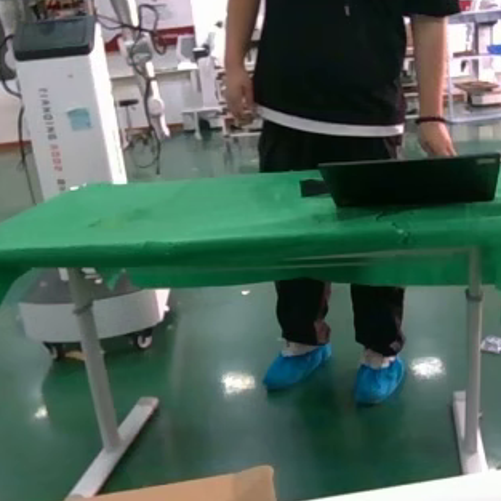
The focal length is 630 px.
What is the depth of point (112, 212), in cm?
149.6
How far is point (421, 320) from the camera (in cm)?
247.9
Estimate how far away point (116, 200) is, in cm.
161.4
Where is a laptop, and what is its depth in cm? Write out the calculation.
Location: (461, 178)
Endpoints: (326, 188), (499, 177)
Size in the image = √((499 − 326)² + (188 − 177)²) = 173 px
True size ≈ 32.6 cm
Depth = focal length × true size / size in the image = 630 × 32.6 / 173 = 118.7 cm
